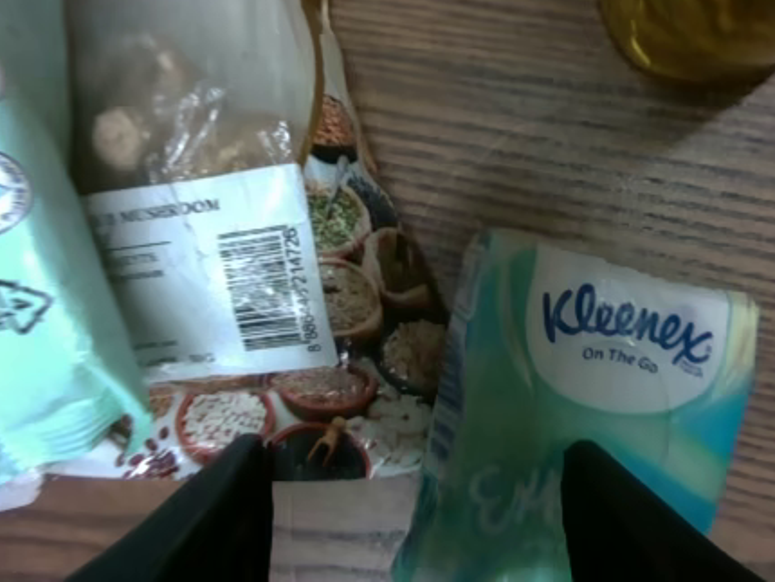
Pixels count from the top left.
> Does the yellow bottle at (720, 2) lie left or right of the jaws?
right
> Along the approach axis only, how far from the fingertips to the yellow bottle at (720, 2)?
1.0 inches
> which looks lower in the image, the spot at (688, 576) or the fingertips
the spot at (688, 576)
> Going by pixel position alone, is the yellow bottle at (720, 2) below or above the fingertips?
above
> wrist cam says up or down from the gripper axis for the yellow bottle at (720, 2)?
up
